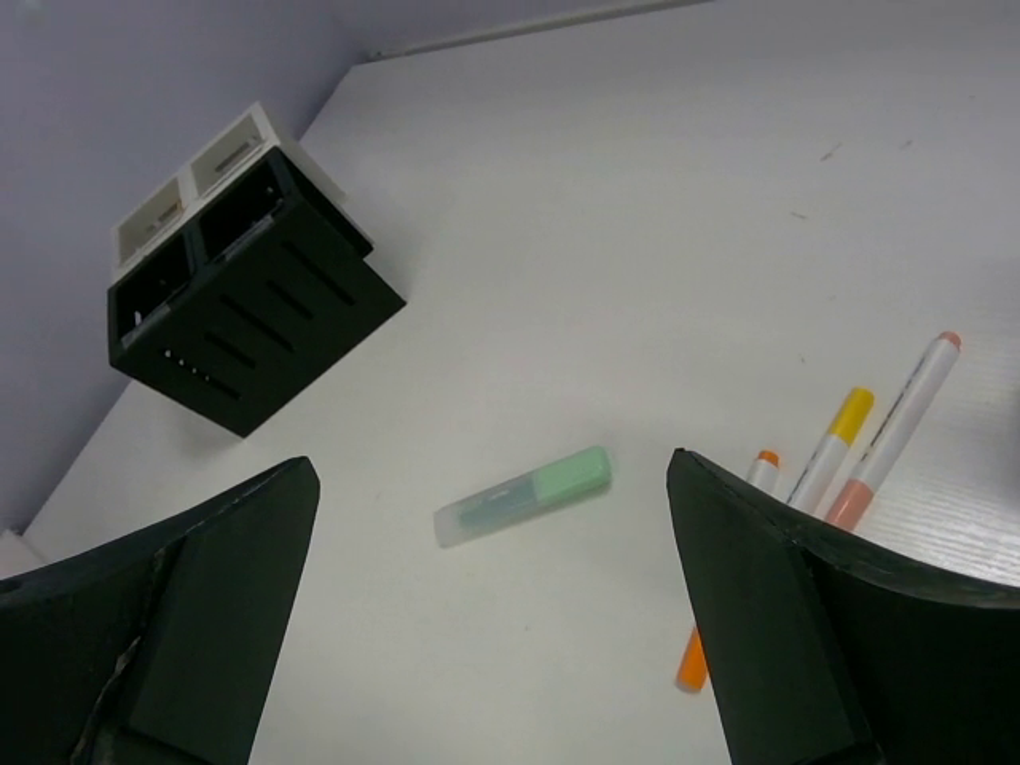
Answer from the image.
the green marker distance from lens ... 36 centimetres
